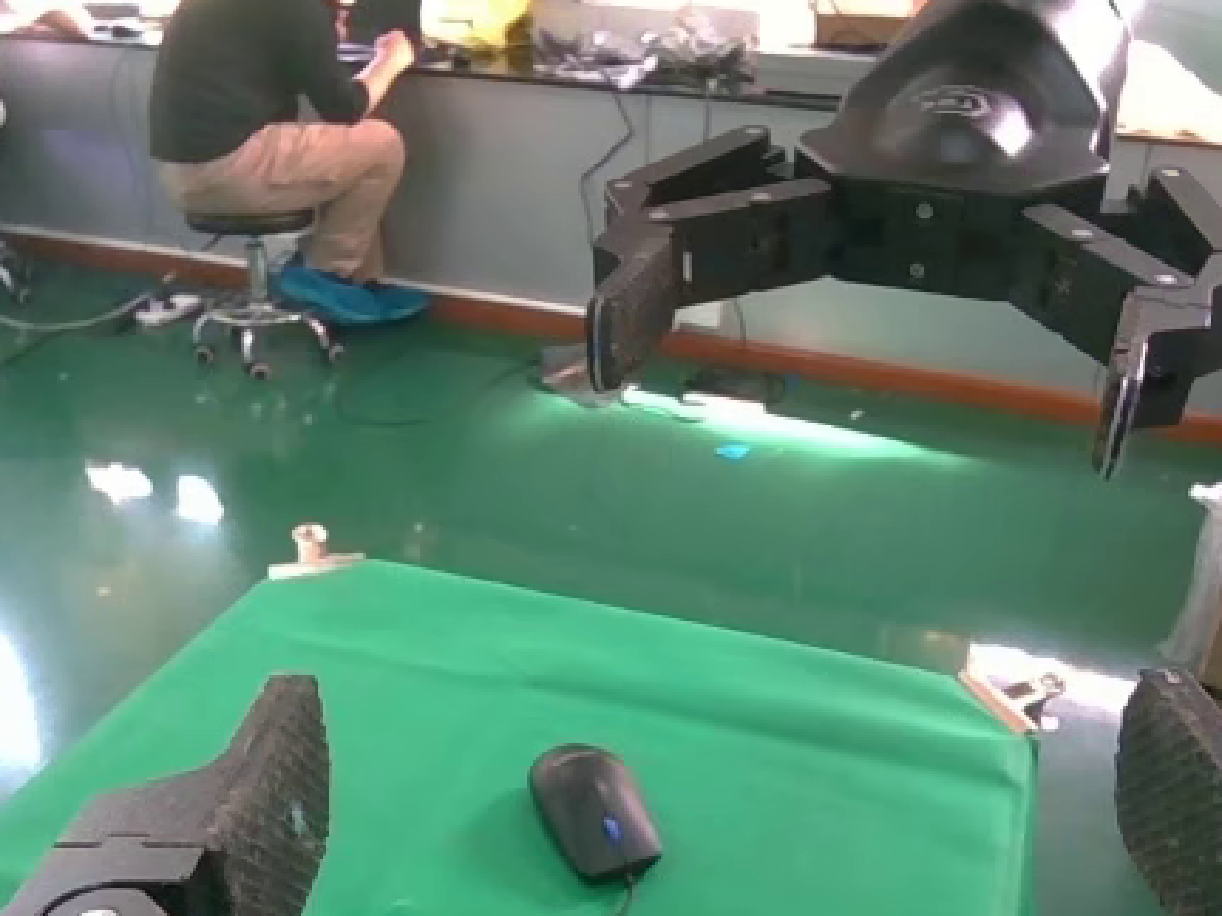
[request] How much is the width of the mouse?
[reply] 5.9 centimetres
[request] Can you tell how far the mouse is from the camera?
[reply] 70.9 centimetres
